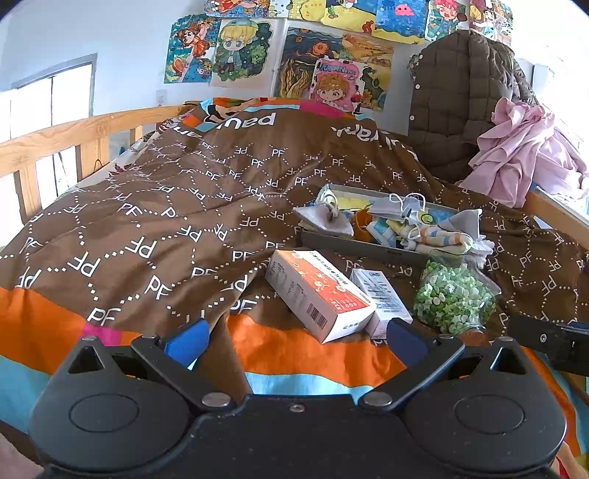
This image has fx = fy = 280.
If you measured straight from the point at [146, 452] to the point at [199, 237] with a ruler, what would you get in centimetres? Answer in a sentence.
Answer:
Going straight from the point at [146, 452] to the point at [199, 237] covers 35.4cm.
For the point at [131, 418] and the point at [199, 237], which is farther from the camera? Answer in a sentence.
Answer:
Of the point at [131, 418] and the point at [199, 237], the more remote from the camera is the point at [199, 237].
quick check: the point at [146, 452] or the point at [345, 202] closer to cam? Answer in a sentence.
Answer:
Comparing the point at [146, 452] and the point at [345, 202], the smaller distance from the camera belongs to the point at [146, 452].
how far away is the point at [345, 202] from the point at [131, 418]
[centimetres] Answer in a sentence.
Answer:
The direct distance between the point at [131, 418] and the point at [345, 202] works out to 65.6cm.
